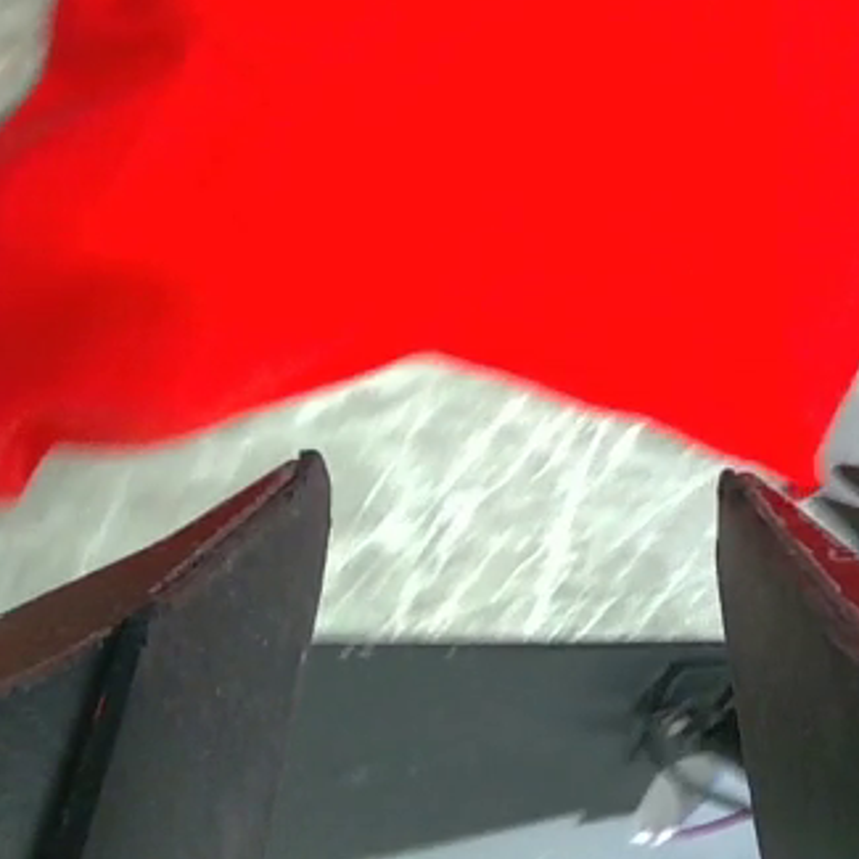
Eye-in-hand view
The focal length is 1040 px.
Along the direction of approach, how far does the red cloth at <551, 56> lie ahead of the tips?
24.3 cm forward.

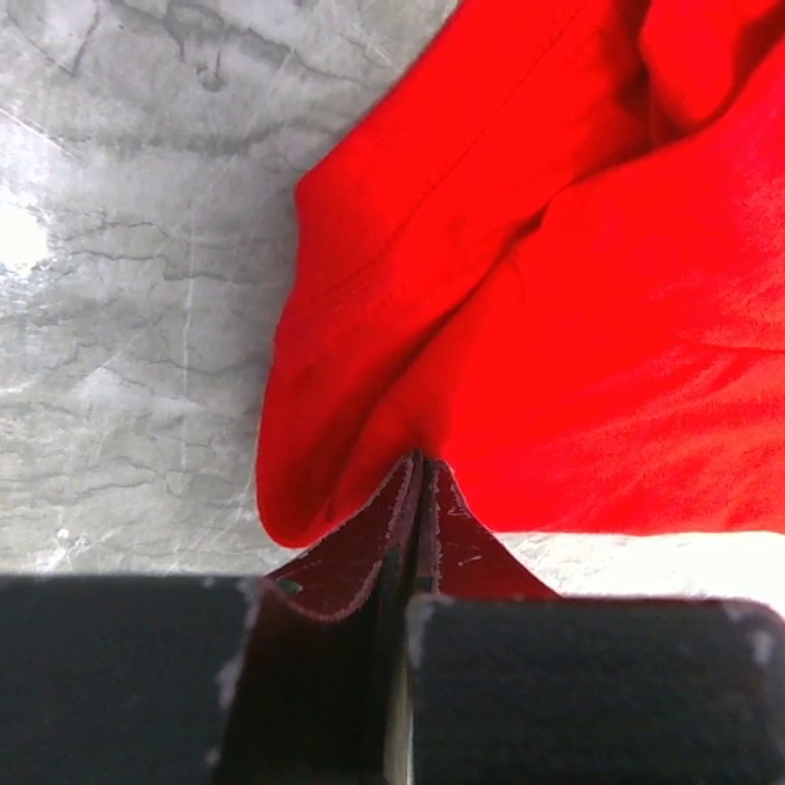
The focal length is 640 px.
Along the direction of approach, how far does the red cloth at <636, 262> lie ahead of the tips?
4.0 cm forward.

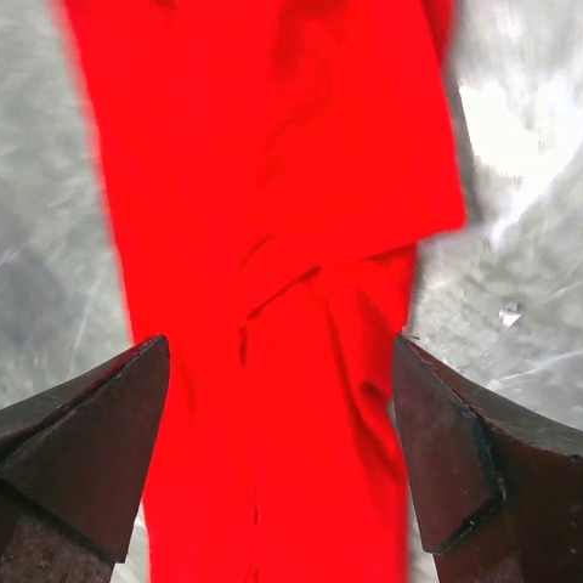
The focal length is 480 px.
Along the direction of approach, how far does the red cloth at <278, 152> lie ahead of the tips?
12.5 cm forward.

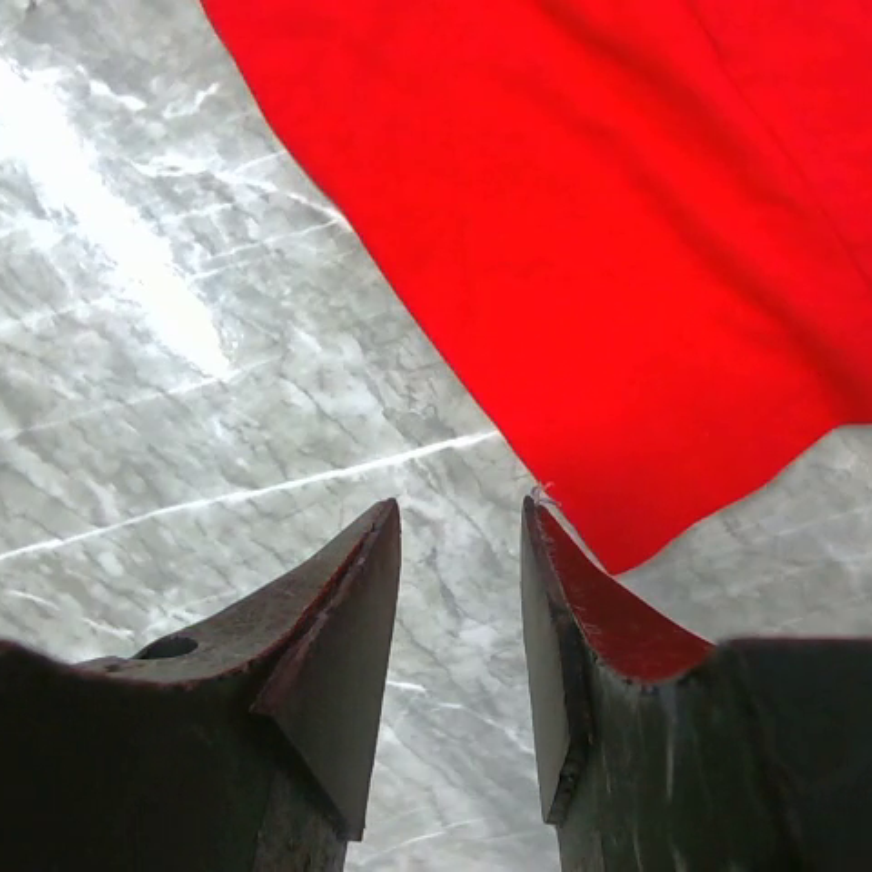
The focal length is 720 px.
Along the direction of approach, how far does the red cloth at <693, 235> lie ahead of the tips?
11.0 cm forward.

